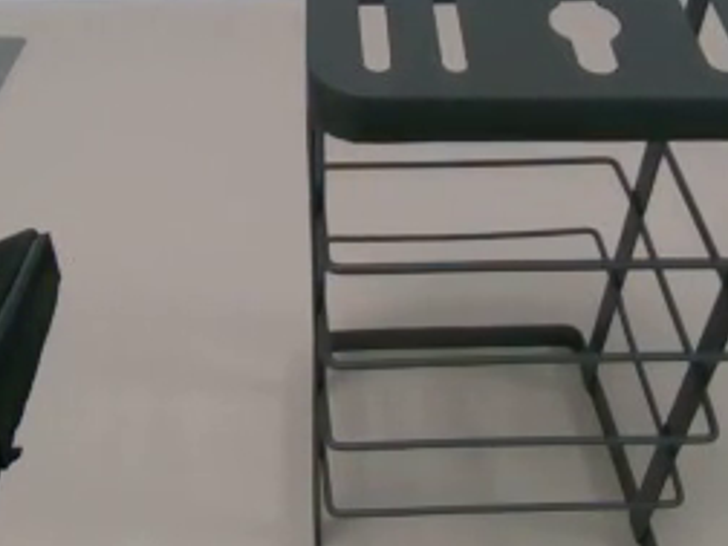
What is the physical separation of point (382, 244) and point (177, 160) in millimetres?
132

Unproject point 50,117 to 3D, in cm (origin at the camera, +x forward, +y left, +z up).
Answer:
(54.5, 18.2, 8.9)

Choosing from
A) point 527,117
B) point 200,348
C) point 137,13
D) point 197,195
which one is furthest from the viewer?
point 137,13

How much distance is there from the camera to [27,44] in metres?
0.616

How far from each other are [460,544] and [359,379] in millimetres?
84

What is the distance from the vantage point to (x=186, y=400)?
0.376 m

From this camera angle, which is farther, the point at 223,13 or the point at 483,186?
the point at 223,13

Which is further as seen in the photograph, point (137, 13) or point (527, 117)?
point (137, 13)

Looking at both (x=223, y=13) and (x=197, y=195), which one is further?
(x=223, y=13)

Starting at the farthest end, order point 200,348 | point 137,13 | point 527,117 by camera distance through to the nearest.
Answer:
point 137,13 → point 200,348 → point 527,117

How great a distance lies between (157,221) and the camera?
0.469m

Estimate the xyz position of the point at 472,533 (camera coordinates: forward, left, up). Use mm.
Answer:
(326, -37, -92)

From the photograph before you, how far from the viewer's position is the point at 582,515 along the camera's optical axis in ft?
1.091

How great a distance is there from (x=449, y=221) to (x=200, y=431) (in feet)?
0.570

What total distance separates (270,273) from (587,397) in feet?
0.509

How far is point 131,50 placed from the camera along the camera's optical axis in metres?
0.611

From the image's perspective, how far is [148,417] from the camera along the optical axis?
36.8 cm

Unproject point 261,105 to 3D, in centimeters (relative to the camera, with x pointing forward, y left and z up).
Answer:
(55.7, 6.2, 9.7)

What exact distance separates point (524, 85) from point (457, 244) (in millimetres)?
281

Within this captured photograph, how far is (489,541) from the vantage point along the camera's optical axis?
0.323 m

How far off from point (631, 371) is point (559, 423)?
0.046 meters

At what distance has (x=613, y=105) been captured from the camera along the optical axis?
6.82 inches

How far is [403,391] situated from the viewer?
0.375 meters
